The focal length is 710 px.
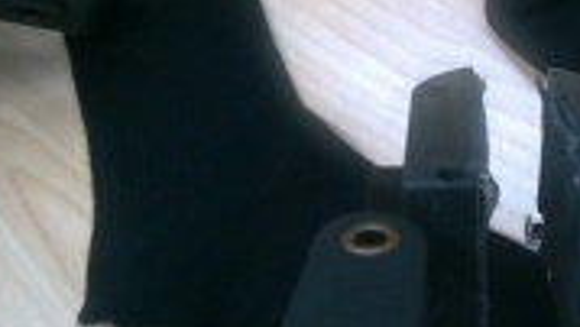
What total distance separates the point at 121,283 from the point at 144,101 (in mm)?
65

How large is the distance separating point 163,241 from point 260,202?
0.104 ft

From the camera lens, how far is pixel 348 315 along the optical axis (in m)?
0.062

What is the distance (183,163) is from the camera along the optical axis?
0.244 meters

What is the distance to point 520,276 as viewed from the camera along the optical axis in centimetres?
19.2

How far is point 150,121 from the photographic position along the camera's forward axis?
0.843ft

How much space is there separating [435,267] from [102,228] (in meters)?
0.180

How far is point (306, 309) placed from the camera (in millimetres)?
64

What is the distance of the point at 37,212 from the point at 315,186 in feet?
0.315

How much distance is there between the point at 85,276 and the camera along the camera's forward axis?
0.239 m

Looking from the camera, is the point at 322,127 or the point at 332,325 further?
the point at 322,127

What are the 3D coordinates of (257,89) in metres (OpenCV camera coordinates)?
(-0.010, -0.026, 0.250)

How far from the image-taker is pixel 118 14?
285 mm

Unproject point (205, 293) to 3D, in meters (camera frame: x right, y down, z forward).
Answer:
(-0.023, 0.038, 0.220)

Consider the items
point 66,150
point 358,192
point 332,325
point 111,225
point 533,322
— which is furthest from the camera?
point 66,150

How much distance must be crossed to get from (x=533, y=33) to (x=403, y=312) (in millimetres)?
189

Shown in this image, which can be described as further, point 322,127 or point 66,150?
point 66,150

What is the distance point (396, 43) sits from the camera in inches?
9.65

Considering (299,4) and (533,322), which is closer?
(533,322)

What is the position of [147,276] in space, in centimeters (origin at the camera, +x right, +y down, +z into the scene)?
(-4.1, 3.3, 22.8)

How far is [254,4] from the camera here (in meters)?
0.269

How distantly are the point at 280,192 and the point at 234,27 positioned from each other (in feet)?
0.239

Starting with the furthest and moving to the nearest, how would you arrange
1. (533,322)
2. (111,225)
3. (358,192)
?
(111,225) > (358,192) > (533,322)
